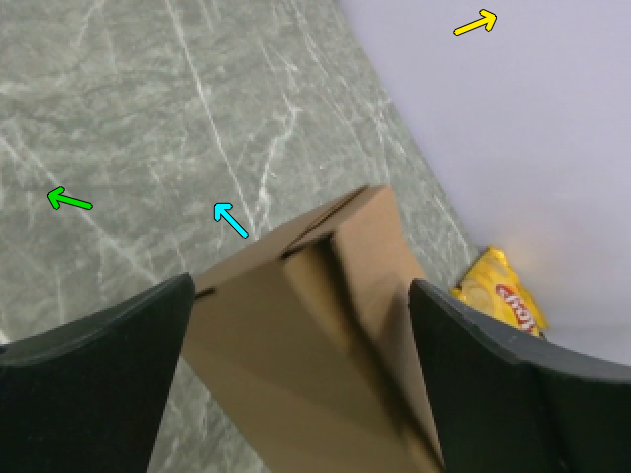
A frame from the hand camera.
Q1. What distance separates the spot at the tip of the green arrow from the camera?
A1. about 0.255 meters

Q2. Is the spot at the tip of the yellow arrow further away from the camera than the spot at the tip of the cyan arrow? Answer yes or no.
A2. yes

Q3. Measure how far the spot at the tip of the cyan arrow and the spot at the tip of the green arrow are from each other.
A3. about 0.125 meters

